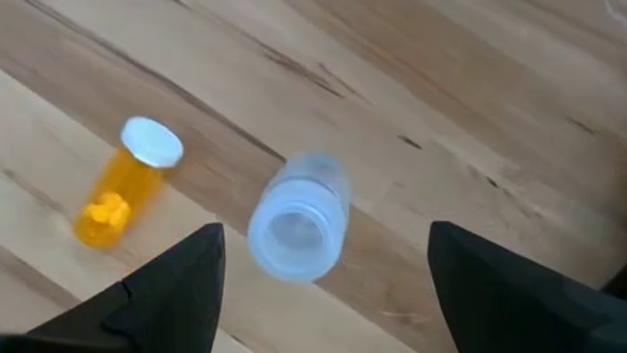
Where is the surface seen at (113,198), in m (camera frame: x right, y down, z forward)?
(-0.096, 0.010, 0.211)

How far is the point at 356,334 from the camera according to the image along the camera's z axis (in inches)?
9.13

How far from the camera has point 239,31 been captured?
19.3cm

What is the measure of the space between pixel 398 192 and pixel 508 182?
0.155 ft

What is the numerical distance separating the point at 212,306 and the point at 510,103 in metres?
0.153

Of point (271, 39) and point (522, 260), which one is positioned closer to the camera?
point (522, 260)

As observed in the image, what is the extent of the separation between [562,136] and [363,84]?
0.282 ft

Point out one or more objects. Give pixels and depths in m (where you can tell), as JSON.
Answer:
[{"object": "clear bottle", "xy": [299, 217]}, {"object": "orange bottle", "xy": [127, 184], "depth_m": 0.210}]

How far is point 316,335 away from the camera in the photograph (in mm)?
235

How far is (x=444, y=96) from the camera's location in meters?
0.193

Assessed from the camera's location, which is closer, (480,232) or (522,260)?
(522,260)

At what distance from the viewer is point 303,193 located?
155 mm

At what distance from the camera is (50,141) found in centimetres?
21.8

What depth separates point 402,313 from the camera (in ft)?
0.739

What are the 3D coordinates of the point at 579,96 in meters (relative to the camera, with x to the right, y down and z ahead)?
(0.108, -0.033, 0.187)

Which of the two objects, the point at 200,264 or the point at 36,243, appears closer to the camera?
the point at 200,264

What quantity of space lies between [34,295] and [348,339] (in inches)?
6.97

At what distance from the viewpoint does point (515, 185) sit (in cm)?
20.1
